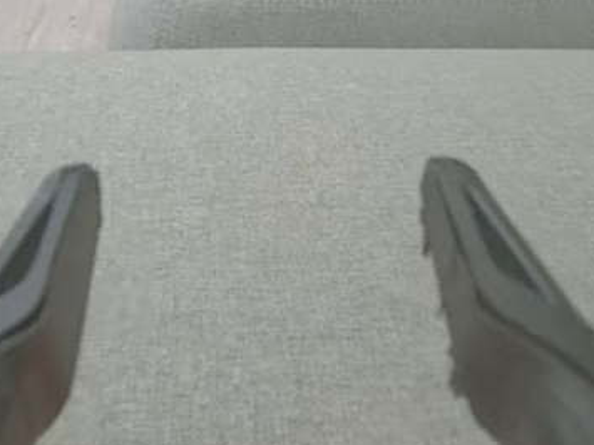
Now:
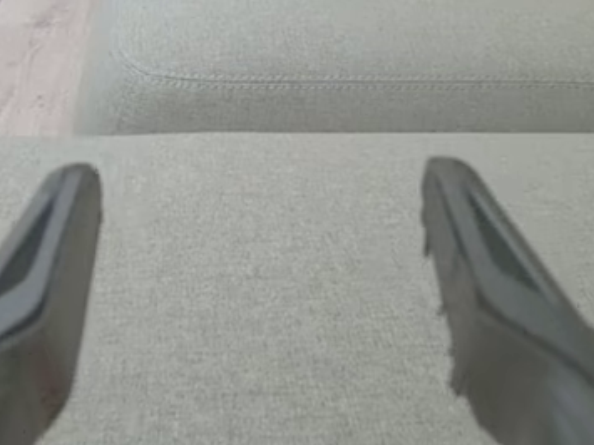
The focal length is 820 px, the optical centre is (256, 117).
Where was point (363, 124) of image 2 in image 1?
[421, 41]
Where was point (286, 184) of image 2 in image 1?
[348, 102]
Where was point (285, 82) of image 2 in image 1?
out of view
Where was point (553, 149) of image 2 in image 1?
out of view
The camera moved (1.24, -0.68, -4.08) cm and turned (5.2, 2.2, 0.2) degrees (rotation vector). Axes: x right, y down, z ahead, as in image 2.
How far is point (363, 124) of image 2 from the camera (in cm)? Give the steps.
Same point in image 1: (421, 41)
Lens distortion: small
Corrected for the turn = (421, 41) rotated by (-5.2, -2.2, -0.2) degrees = (388, 115)
Disparity in x = 388 − 363 = 25 px
Pixels from centre = 388 − 256 = 132 px
Depth = (focal length × move right − pixels from centre × move ahead) / disparity = (820 × 1.24 − 132 × (-4.08)) / 25 = (1016.8 − (-538.56)) / 25 = 1555.36 / 25 = 62.2 cm
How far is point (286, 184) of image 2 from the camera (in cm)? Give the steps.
Same point in image 1: (348, 102)
Lens distortion: small
Corrected for the turn = (348, 102) rotated by (-5.2, -2.2, -0.2) degrees = (316, 176)
Disparity in x = 316 − 286 = 30 px
Pixels from centre = 316 − 256 = 60 px
Depth = (focal length × move right − pixels from centre × move ahead) / disparity = (820 × 1.24 − 60 × (-4.08)) / 30 = (1016.8 − (-244.8)) / 30 = 1261.6 / 30 = 42.1 cm
